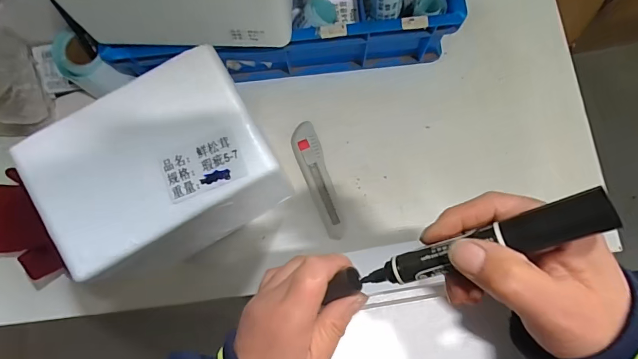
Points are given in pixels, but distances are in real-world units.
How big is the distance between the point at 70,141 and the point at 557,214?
0.322 metres

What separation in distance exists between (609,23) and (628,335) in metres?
1.407

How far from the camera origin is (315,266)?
9.43 inches

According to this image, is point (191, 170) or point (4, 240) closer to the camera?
point (191, 170)

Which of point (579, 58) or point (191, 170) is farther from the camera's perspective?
point (579, 58)

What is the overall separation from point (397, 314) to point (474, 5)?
463mm

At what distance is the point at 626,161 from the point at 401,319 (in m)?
1.417

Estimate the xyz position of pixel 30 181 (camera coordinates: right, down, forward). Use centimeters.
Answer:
(-21.9, 0.1, 29.4)

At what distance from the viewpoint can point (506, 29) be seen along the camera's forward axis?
532mm

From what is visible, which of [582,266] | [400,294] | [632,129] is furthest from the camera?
[632,129]

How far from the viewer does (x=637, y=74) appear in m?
1.220

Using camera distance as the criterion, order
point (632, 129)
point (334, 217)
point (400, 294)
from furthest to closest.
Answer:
point (632, 129) → point (334, 217) → point (400, 294)

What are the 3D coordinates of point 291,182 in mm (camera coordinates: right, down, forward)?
(-37, 4, 519)

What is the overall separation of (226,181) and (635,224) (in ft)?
4.820

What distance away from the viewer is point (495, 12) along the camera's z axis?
1.754ft

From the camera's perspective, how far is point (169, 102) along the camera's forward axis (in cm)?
29.6

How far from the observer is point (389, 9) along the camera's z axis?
48.4 centimetres

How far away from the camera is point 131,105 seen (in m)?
0.297

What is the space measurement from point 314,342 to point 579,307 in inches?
5.60

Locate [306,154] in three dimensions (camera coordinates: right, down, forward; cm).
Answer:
(-1.7, -3.3, 51.7)

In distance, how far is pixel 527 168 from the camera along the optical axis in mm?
515

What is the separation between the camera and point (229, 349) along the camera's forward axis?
0.807 feet

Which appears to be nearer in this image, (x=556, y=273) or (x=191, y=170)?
(x=556, y=273)
